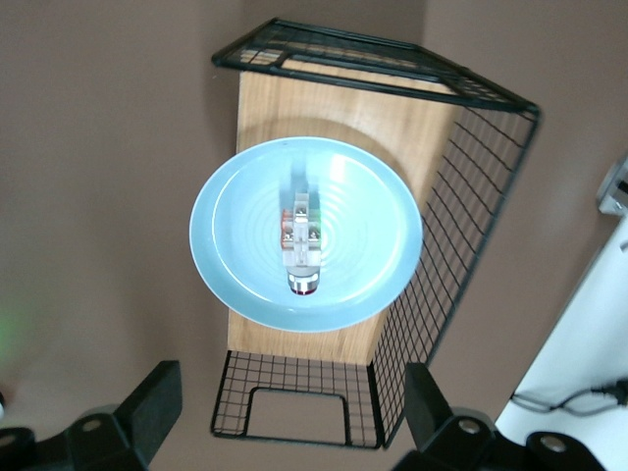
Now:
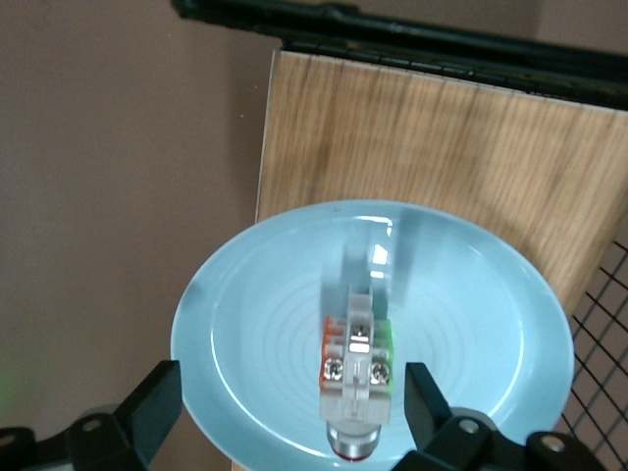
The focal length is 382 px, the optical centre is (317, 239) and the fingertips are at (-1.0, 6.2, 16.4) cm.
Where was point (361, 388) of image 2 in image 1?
[304, 244]
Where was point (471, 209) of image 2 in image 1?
[363, 142]
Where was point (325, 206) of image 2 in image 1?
[278, 141]
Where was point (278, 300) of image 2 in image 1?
[253, 203]
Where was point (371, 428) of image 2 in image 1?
[313, 271]
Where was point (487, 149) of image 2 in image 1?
[367, 106]
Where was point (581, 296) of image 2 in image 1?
[429, 189]
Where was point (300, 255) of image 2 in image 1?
[265, 173]
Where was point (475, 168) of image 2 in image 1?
[362, 117]
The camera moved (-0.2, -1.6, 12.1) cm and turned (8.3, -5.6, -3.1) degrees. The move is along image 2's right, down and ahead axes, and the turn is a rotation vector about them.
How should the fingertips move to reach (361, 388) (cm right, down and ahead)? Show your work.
In image 1: (304, 244)
Lens distortion: small
With the camera's turn undone = (304, 244) rotated by (-8.3, 5.6, 3.1) degrees = (340, 300)
Shift in y = 300 - 388 = -88 px
Pixels from centre = 300 - 239 = 61 px
Depth = (focal length · move down - pixels from centre · move ahead) / shift = (382 · (-1.6) - 61 · 12.1) / (-88) = (-611.2 - 738.1) / (-88) = -1349.3 / (-88) = 15.3 cm
Right of the camera = (x - centre x) · depth / focal length = (361 - 317) · 15.3 / 382 = 1.8 cm
Down from the camera = (y - centre y) · depth / focal length = (388 - 239) · 15.3 / 382 = 6.0 cm
From the fingertips = (right, down, depth) - fingertips = (1.8, 6.0, 15.3) - (-1.0, 6.2, 16.4) = (2.8, -0.2, -1.1) cm
Between the fingers? maybe
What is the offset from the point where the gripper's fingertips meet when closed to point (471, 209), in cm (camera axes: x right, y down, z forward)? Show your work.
In image 1: (363, 142)
Lens distortion: small
With the camera's turn undone = (363, 142) rotated by (-8.3, 5.6, 3.1) degrees = (404, 202)
Shift in x = 404 - 471 = -67 px
Pixels from centre = 404 - 317 = 87 px
Depth = (focal length · move right - pixels from centre · move ahead) / shift = (382 · (-0.2) - 87 · 12.1) / (-67) = (-76.4 - 1052.7) / (-67) = -1129.1 / (-67) = 16.9 cm
Right of the camera = (x - centre x) · depth / focal length = (471 - 317) · 16.9 / 382 = 6.8 cm
Down from the camera = (y - centre y) · depth / focal length = (209 - 239) · 16.9 / 382 = -1.3 cm
From the fingertips = (right, down, depth) - fingertips = (6.8, -1.3, 16.9) - (-1.0, 6.2, 16.4) = (7.8, -7.5, 0.5) cm
Between the fingers? no
